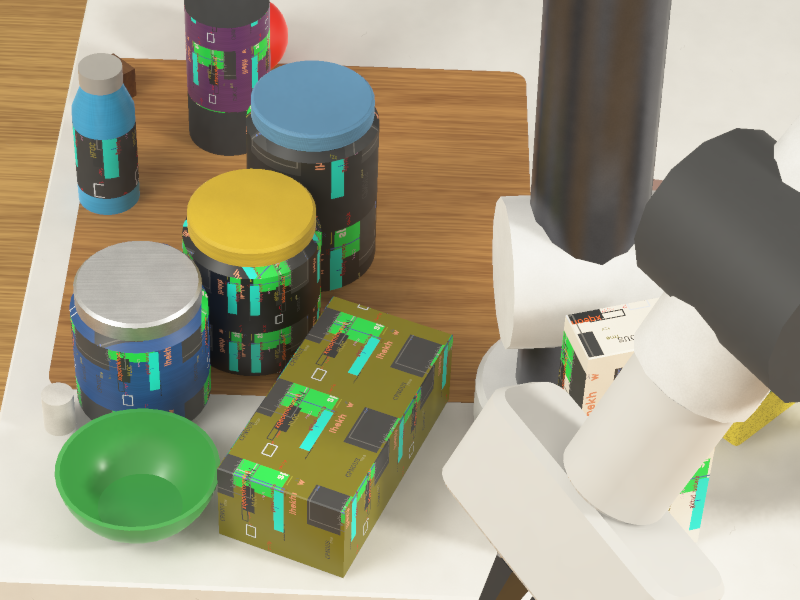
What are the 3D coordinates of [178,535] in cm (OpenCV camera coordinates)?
(-13.6, 14.4, 140.9)

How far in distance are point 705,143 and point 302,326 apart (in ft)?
1.622

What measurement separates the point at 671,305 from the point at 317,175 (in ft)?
1.548

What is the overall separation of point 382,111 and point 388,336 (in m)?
0.308

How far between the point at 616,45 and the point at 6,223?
1.435 meters

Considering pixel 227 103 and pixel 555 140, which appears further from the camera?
pixel 227 103

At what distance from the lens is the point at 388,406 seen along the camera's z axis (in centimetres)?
141.0

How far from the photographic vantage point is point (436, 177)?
1662 millimetres

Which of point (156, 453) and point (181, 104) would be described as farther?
point (181, 104)

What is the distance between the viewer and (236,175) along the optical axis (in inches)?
58.39

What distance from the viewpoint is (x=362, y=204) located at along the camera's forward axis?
1528 mm

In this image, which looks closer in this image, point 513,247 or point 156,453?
point 513,247

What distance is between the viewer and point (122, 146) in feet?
5.197

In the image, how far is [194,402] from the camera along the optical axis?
1462mm

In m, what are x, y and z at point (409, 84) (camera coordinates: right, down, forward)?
(0.007, -0.163, 1.740)

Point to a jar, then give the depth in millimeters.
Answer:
(255, 267), 1442 millimeters

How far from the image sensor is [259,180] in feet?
4.857

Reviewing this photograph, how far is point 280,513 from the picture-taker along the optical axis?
4.498ft
